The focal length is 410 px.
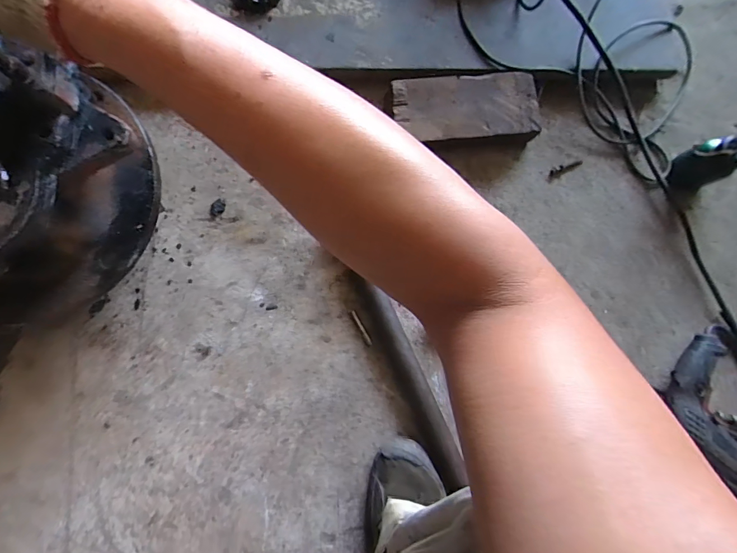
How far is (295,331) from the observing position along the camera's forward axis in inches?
22.18

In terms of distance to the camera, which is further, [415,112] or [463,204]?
[415,112]

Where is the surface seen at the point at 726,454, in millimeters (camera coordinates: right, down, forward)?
(489, 244, 556)

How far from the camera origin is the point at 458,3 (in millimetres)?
619

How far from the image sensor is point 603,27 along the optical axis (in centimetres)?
61.9

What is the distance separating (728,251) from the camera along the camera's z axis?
591 millimetres

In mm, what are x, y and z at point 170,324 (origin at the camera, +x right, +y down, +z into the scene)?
(-269, 66, 553)

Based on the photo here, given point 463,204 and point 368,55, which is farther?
point 368,55

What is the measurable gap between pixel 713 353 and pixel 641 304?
0.355ft

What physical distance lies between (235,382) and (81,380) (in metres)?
0.20

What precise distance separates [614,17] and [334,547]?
2.874ft

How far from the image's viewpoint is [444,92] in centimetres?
58.1

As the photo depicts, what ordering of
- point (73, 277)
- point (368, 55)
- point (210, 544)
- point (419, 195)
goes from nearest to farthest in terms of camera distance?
point (419, 195) < point (73, 277) < point (210, 544) < point (368, 55)

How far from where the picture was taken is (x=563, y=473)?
5.76 inches

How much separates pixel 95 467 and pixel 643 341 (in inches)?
30.71

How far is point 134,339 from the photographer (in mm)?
546

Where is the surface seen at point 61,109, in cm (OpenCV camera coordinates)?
(-26.5, -14.4, 34.9)

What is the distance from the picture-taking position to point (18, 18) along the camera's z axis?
0.595 feet

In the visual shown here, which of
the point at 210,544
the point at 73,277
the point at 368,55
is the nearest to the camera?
the point at 73,277

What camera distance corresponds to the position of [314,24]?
1.941 feet

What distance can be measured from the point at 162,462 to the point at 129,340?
165 millimetres

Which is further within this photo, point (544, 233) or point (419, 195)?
point (544, 233)

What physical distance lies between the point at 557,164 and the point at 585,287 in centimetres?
19.5
